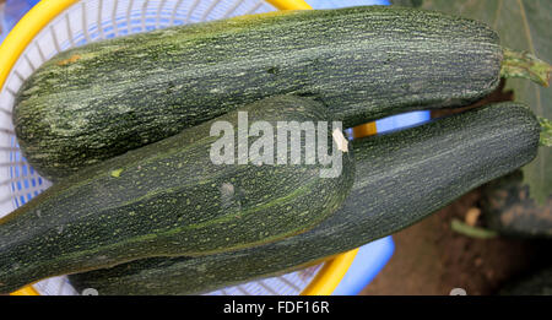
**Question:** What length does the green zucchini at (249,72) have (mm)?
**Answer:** about 290 mm

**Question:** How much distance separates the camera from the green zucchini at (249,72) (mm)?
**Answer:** about 428 mm

